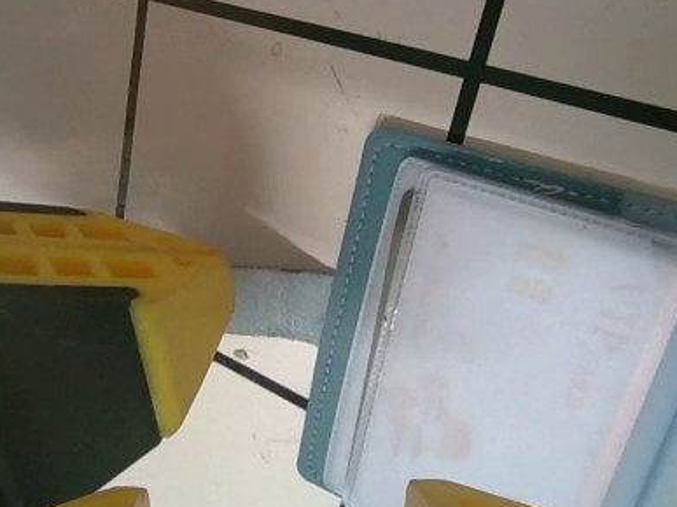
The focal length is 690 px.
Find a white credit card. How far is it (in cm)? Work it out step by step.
Location: (532, 315)
Edge pixels: (381, 342), (637, 413)
Apparent size = sqrt((637 - 381)^2 + (413 - 342)^2) = 266 px
True size: about 5.7 cm
Distance from the camera = focal length * true size / apparent size = 690 * 5.7 / 266 = 14.8 cm
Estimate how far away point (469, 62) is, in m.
0.152
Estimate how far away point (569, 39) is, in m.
0.140
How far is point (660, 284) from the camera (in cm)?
13.0
